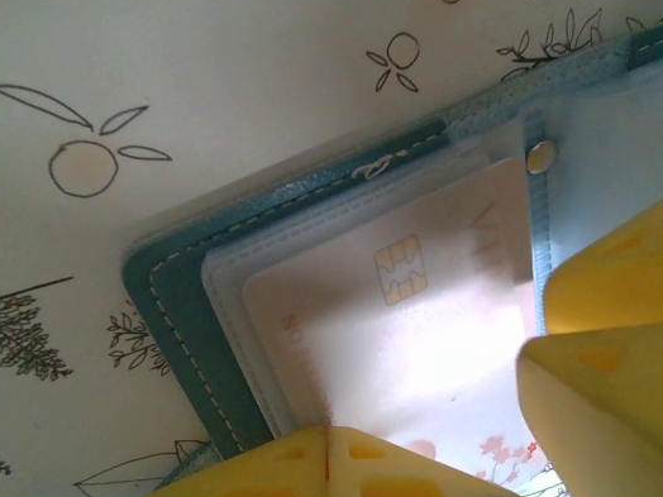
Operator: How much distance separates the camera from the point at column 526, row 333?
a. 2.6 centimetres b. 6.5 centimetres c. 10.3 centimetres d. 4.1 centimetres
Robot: c.
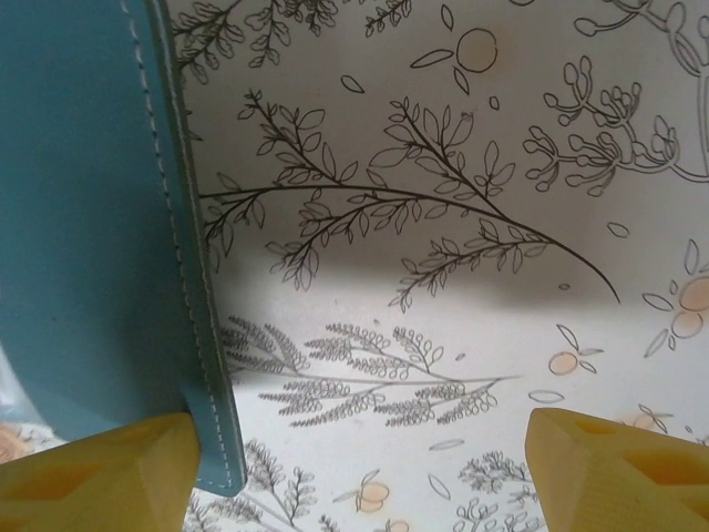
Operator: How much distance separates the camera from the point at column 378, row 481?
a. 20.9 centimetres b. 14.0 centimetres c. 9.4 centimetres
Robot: b.
